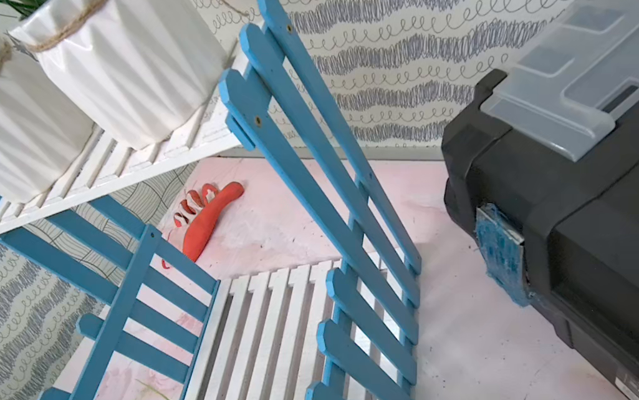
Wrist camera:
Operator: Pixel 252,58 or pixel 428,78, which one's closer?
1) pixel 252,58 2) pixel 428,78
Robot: 1) pixel 252,58
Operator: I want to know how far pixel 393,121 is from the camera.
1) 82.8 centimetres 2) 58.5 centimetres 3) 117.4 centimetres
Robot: 2) 58.5 centimetres
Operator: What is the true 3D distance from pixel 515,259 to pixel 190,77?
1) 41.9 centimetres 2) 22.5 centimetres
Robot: 2) 22.5 centimetres
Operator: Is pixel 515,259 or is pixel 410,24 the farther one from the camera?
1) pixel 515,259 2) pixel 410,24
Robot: 2) pixel 410,24
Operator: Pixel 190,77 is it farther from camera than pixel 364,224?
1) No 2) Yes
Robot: 1) No
